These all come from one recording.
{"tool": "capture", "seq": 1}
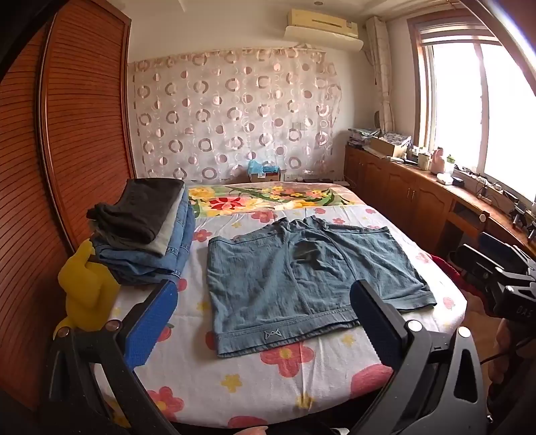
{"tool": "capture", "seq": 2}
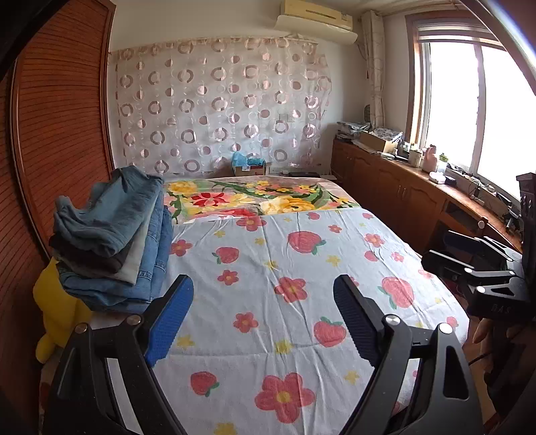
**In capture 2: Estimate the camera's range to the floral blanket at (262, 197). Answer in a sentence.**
The distance from the camera to the floral blanket at (262, 197) is 4.1 ft.

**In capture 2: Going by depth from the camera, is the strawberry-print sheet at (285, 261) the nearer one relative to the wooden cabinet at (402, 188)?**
yes

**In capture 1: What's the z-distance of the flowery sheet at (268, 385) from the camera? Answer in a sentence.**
In camera coordinates, the flowery sheet at (268, 385) has a depth of 0.7 ft.

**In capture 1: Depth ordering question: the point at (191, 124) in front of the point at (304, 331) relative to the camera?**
no

